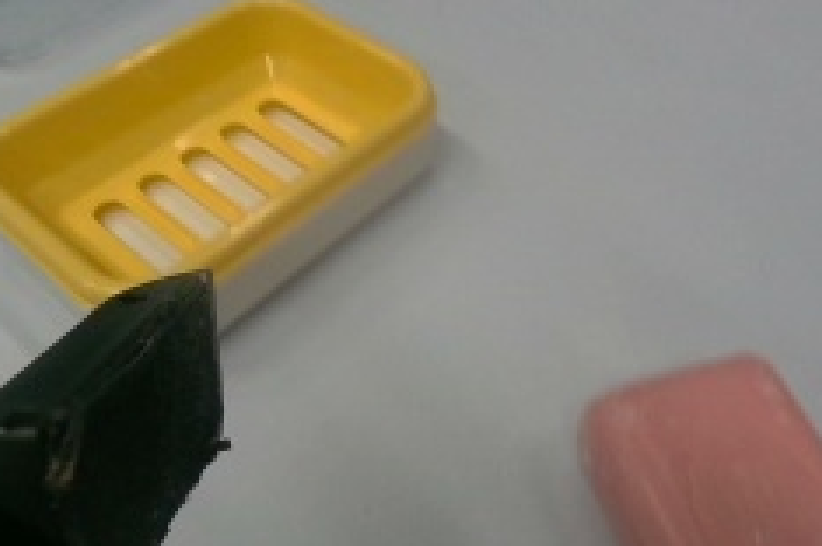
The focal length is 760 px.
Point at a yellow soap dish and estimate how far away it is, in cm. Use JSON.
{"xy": [225, 148], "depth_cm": 26.3}
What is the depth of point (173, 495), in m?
0.08
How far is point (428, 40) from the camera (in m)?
0.32
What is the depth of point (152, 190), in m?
0.25
